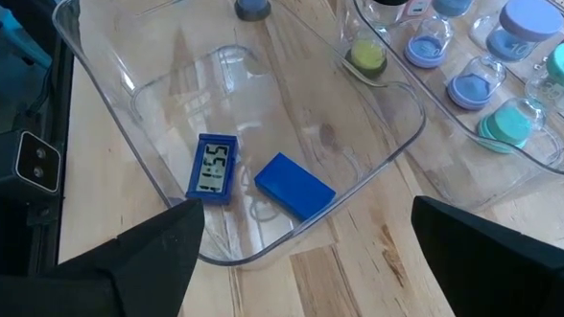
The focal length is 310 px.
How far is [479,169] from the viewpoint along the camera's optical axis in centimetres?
29.0

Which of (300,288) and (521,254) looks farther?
(300,288)

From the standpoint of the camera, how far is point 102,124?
12.22 inches

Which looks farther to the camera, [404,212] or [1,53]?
[1,53]

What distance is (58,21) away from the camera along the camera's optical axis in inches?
9.35

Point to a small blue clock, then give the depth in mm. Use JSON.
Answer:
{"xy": [212, 167], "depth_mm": 270}

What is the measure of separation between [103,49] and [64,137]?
0.396ft

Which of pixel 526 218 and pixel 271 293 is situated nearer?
pixel 271 293

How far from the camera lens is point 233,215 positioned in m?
0.268

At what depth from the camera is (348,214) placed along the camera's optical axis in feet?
0.887

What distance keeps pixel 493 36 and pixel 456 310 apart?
0.269 meters

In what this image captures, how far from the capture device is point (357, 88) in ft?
1.101

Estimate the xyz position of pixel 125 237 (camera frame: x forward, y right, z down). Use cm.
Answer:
(7.4, -3.7, 1.9)

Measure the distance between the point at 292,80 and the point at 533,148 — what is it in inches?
9.88

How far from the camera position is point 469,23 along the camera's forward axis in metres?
0.386

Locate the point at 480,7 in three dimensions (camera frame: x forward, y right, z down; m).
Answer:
(0.400, 0.261, -0.199)

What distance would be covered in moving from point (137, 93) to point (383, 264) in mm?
292

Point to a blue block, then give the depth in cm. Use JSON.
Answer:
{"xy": [293, 186], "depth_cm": 26.0}

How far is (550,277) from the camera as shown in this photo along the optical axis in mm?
58
